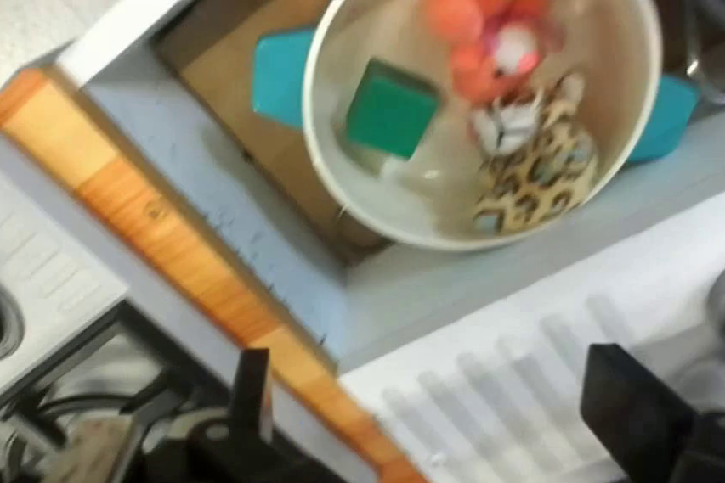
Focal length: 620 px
If the robot picked up the leopard-spotted plush toy at (x=542, y=173), which horizontal direction would it need to carry it to reach the green block at (x=392, y=109)?
Answer: left
To put the coral plush toy at (x=476, y=52) at the white pot at (x=445, y=199), which way in the frame must it move? Answer with up or down.
Answer: down
Is the green block at (x=392, y=109) narrow enough to be grasped by fingers that can open only to 4.7cm? Answer yes or no.
Answer: Yes
Does the coral plush toy at (x=476, y=52) have to move left or right to be centred horizontally in the picture?
Answer: left
If the leopard-spotted plush toy at (x=542, y=173) had to go to where the white pot at (x=445, y=199) is, what would the move be in the camera's left/right, up/down and forward/back directions? (Unit: cm)
Answer: left by 3.3, down by 0.6 and forward by 2.6
